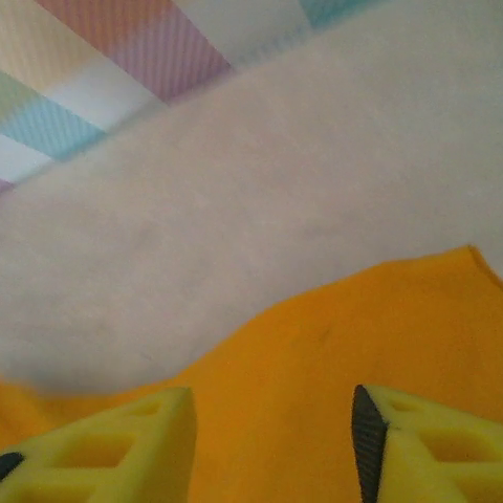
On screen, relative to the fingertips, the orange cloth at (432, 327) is higher.
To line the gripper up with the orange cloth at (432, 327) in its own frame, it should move 104 millimeters right and 87 millimeters down.
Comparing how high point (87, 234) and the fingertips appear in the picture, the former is higher.
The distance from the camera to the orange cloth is 265 millimeters.
